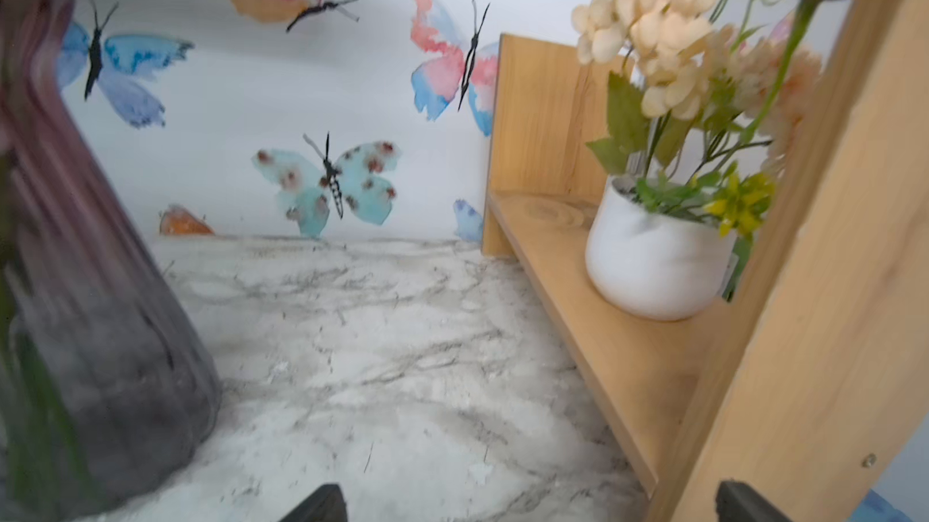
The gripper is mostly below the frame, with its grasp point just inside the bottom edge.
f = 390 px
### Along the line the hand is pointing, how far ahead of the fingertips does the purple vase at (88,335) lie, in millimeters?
About 68 millimeters, forward only.

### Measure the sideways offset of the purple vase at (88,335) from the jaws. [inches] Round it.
My estimate is 7 inches left.

